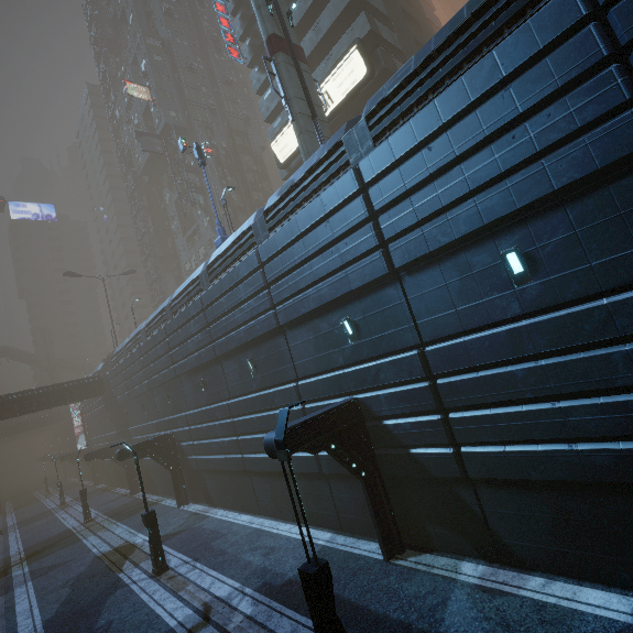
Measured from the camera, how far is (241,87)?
56.8m

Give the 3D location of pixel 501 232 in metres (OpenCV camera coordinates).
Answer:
(4.39, -2.00, 8.40)

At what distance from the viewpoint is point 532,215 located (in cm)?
792

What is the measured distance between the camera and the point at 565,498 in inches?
324

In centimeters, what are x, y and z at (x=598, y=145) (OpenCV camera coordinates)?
(542, -330, 680)

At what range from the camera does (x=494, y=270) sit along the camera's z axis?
862cm

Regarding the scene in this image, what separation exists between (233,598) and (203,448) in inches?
425

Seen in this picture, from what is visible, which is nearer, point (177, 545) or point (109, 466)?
point (177, 545)

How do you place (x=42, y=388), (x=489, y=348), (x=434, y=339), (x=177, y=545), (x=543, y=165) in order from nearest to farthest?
(x=543, y=165)
(x=489, y=348)
(x=434, y=339)
(x=177, y=545)
(x=42, y=388)

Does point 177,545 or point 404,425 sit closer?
point 404,425

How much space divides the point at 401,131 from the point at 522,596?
38.8ft

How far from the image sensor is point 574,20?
678cm

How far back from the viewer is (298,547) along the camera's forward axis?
1366 cm

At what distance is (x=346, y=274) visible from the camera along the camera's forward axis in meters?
11.7

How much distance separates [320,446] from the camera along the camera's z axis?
10.7 m

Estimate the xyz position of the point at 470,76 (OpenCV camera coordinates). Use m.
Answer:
(3.63, -5.67, 8.22)

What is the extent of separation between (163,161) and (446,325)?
2181 inches

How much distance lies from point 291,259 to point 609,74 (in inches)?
386

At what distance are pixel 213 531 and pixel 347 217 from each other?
16.7 meters

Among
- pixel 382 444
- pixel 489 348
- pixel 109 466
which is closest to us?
pixel 489 348

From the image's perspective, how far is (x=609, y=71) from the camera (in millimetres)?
6542

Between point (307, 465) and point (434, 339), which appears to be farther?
point (307, 465)

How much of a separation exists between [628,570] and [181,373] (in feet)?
70.3
